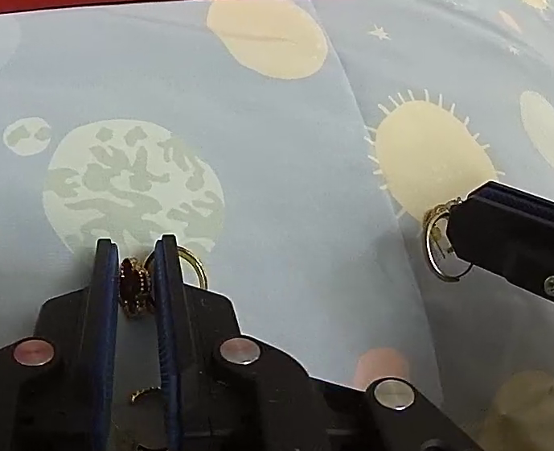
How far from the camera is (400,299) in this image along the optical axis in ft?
0.51

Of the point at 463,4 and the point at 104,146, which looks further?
the point at 463,4

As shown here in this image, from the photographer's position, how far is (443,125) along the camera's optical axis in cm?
20.0

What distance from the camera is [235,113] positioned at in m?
0.16

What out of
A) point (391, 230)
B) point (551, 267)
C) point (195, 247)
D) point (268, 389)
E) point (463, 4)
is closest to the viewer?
point (268, 389)

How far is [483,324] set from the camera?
165 mm

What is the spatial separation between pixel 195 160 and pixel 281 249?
3.7cm

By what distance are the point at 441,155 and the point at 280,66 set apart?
0.241 ft

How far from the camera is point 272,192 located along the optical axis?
0.507ft

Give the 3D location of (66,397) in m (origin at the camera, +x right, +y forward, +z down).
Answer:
(-0.032, 0.073, 0.029)

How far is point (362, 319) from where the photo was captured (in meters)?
0.15

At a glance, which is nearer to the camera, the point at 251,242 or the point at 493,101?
the point at 251,242

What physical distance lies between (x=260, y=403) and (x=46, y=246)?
7.7 cm

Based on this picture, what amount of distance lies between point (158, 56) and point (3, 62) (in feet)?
0.17

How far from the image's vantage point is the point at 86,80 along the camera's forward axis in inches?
5.71

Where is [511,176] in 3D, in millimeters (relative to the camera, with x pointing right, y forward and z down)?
(106, 205, -16)

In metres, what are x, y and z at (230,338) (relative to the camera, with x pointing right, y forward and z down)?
(-0.008, 0.091, 0.021)

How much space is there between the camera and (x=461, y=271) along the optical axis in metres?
0.17

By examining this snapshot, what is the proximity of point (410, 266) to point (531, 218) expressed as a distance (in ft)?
0.16

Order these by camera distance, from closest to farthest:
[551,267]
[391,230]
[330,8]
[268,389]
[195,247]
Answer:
[268,389]
[551,267]
[195,247]
[391,230]
[330,8]

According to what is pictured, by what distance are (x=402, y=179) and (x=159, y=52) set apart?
0.10 metres

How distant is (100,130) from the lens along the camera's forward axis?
0.459ft

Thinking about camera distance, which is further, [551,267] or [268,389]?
[551,267]
